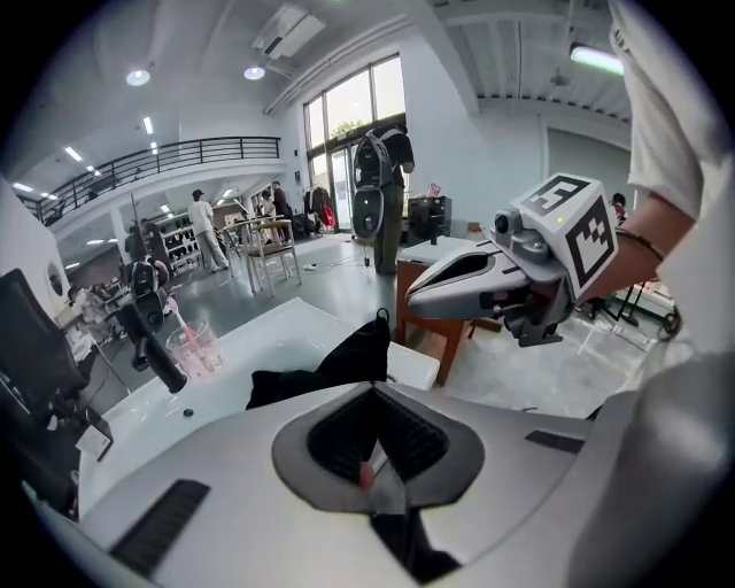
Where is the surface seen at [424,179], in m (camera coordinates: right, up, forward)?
(0.919, 1.977, 2.535)

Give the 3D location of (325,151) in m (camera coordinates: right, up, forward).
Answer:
(-1.118, 3.690, 3.559)

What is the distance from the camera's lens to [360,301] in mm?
1483

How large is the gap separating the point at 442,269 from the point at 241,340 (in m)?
0.405

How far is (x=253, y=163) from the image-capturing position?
3.594 m

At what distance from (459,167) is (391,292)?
7.947 ft

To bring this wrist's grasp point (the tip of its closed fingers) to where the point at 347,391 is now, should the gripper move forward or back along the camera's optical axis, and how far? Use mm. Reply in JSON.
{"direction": "back", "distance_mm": 20}

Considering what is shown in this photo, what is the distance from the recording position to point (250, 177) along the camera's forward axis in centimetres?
384.6

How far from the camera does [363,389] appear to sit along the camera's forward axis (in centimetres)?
9.3

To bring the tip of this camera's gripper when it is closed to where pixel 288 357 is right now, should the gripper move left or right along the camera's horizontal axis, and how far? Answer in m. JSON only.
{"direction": "left", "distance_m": 0.179}

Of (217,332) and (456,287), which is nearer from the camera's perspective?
(456,287)

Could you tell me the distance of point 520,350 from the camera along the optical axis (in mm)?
1063

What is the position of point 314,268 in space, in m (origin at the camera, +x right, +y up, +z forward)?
(-0.725, 0.371, 2.183)

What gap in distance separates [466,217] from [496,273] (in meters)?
3.071

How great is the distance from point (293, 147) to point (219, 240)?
130.90 inches

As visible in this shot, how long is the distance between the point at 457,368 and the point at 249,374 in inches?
45.38

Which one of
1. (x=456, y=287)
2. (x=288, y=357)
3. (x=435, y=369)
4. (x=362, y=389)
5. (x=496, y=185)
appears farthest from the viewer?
(x=496, y=185)

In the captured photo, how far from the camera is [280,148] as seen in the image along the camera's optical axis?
3884 millimetres

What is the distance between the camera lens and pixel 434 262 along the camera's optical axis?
30.07 inches

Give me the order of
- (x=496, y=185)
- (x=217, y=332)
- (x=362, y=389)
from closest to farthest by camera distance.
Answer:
(x=362, y=389)
(x=217, y=332)
(x=496, y=185)

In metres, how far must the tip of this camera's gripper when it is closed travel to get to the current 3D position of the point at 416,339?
1.259

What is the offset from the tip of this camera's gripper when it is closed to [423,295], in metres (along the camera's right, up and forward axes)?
(0.037, 0.054, 0.034)

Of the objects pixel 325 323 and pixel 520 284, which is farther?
pixel 325 323

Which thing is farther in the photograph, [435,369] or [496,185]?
[496,185]

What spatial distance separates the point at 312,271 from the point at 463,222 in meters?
2.478

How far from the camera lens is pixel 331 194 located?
4.084 metres

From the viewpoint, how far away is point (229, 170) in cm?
319.8
